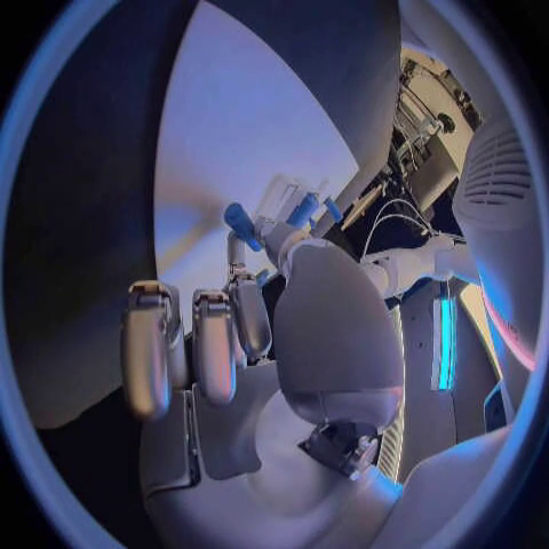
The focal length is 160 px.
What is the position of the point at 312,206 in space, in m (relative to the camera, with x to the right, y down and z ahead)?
(0.050, -0.064, 0.171)

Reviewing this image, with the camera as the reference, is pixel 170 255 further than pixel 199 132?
Yes

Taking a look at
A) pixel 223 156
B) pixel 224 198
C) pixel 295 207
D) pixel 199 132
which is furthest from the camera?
pixel 295 207

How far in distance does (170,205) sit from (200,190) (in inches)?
0.84

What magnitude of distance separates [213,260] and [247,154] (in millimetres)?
105

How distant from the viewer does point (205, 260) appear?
157 mm

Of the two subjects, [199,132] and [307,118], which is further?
[307,118]

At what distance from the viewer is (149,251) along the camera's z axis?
95 mm

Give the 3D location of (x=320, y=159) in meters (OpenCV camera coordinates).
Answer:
(0.060, -0.110, 0.158)

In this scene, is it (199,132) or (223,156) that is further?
(223,156)

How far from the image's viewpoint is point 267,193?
147mm

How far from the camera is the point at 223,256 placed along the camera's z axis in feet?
0.59

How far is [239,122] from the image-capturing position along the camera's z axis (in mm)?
72

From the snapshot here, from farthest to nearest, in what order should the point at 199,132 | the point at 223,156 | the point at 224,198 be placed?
the point at 224,198, the point at 223,156, the point at 199,132

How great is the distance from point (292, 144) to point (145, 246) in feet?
0.44

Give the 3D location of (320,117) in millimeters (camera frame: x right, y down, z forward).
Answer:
(44, -111, 104)

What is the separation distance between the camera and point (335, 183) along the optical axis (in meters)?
0.25

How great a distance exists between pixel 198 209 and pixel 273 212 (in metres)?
0.08

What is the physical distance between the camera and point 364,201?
147.0cm

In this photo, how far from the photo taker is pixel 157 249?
3.80 inches

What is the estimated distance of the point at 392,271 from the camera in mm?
335

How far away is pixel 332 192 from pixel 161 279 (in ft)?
0.99

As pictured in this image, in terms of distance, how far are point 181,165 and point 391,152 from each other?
31.69 inches
